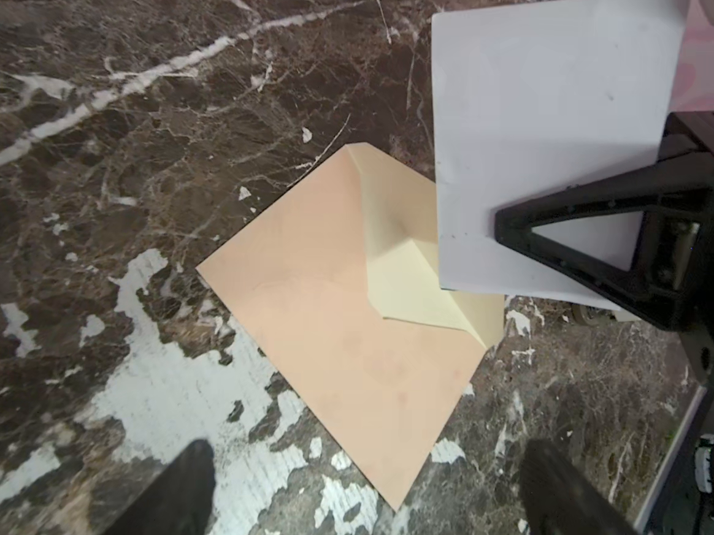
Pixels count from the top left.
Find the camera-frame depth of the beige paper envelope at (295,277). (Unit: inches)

8.7 inches

